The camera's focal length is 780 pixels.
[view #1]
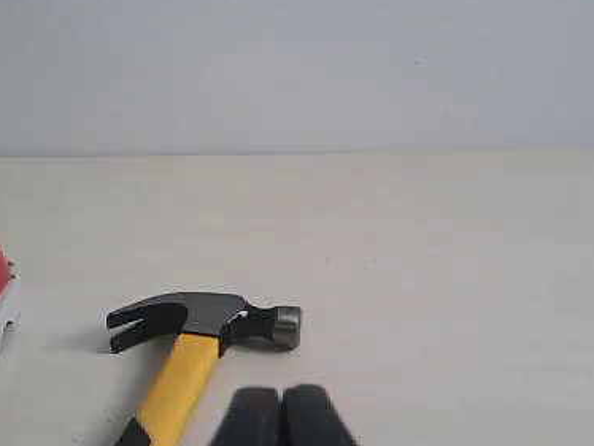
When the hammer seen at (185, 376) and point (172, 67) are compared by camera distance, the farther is point (172, 67).
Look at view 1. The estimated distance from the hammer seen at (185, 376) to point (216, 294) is 3 inches.
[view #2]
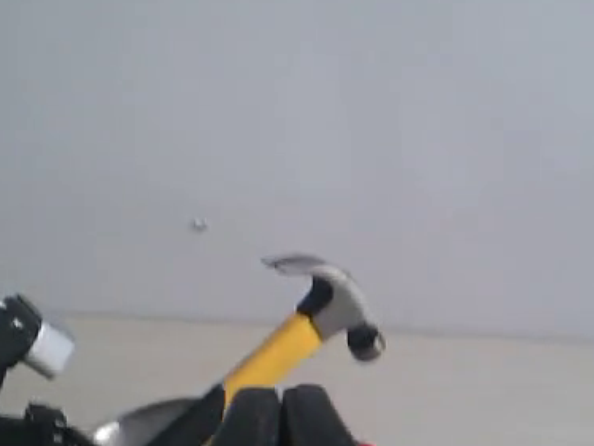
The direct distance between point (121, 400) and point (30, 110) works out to 13 inches.
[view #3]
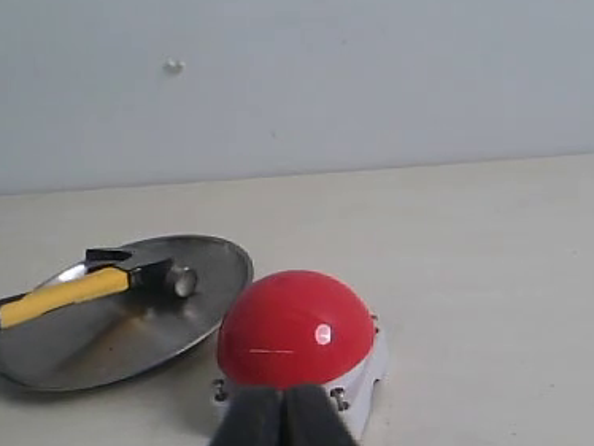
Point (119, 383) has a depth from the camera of 20 inches.
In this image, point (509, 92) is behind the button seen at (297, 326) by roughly 11 inches.
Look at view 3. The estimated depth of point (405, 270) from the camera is 22 inches.
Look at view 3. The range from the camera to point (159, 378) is 20 inches.
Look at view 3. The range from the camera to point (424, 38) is 26 inches.
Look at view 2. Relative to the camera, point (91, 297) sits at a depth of 38 inches.
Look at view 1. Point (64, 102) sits 27 inches from the camera.
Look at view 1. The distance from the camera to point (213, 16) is 25 inches.
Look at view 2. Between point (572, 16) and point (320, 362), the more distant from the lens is point (320, 362).
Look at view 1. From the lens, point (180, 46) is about 26 inches away.
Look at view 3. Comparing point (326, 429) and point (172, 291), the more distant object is point (172, 291).
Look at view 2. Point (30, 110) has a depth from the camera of 33 inches.
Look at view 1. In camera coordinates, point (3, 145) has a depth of 28 inches.
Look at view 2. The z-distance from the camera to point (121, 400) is 32 inches.
